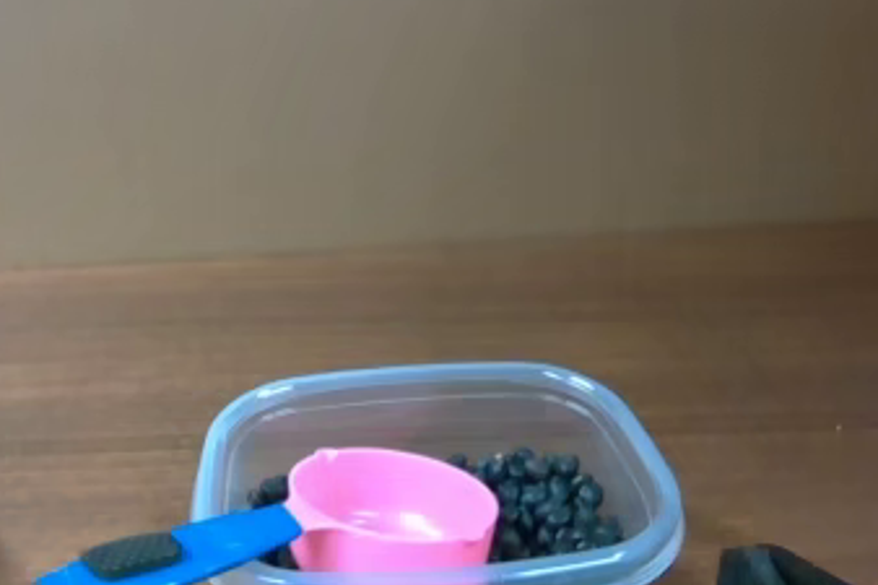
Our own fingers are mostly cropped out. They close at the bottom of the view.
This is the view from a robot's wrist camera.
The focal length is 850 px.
the blue handle left-right offset relative to the gripper (centimetres; count left as positive) = +3.5
the pink scoop near x=398, y=513 horizontal side vs hand = right
camera range to the blue handle (centimetres) = 24.4
the pink scoop near x=398, y=513 ahead of fingertips along the gripper's axis (centimetres) = 17.6
